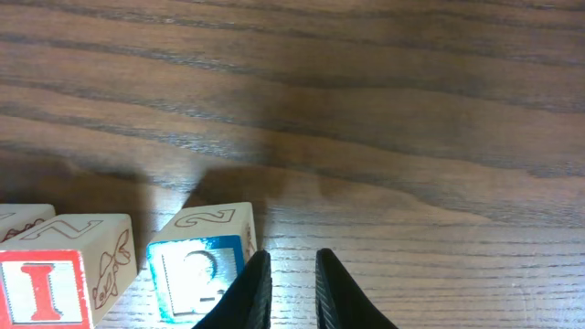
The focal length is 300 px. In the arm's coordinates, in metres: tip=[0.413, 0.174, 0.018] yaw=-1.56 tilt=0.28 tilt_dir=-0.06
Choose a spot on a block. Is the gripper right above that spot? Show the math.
Block: pixel (68, 260)
Spot straight below the gripper: (288, 237)
Offset right in the picture ≈ -0.068 m
Offset up in the picture ≈ 0.005 m, ignoring height (the point only appears below the landing spot because of the viewpoint)
Picture right, in the arm's axes = (cos(yaw), sin(yaw)) = (cos(-1.56), sin(-1.56)) = (0.011, -1.000)
Picture up, in the arm's axes = (-sin(yaw), cos(yaw)) = (1.000, 0.011)
Move = offset right · picture right + offset up · picture up = -0.068 · (0.011, -1.000) + 0.005 · (1.000, 0.011) = (0.004, 0.068) m
New position = tip + move = (0.413, 0.174) + (0.004, 0.068) = (0.417, 0.242) m
Length of the move = √(0.004² + 0.068²) = 0.068 m
Lined up (within 0.02 m)? 0.068 ≥ 0.02, so no
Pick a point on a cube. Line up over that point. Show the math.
Cube: pixel (21, 216)
Spot straight below the gripper: (288, 237)
Offset right in the picture ≈ -0.096 m
Offset up in the picture ≈ 0.012 m
Picture right, in the arm's axes = (cos(yaw), sin(yaw)) = (cos(-1.56), sin(-1.56)) = (0.011, -1.000)
Picture up, in the arm's axes = (-sin(yaw), cos(yaw)) = (1.000, 0.011)
Move = offset right · picture right + offset up · picture up = -0.096 · (0.011, -1.000) + 0.012 · (1.000, 0.011) = (0.011, 0.096) m
New position = tip + move = (0.413, 0.174) + (0.011, 0.096) = (0.424, 0.270) m
Length of the move = √(0.011² + 0.096²) = 0.097 m
Already lined up (within 0.02 m)? 0.097 ≥ 0.02, so no
